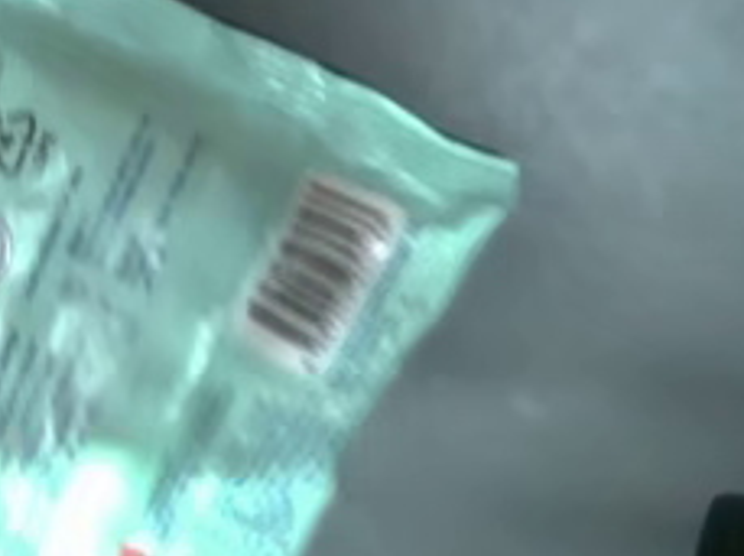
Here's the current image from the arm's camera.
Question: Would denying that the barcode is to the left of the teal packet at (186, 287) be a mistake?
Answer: no

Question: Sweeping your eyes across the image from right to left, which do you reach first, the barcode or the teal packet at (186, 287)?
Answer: the barcode

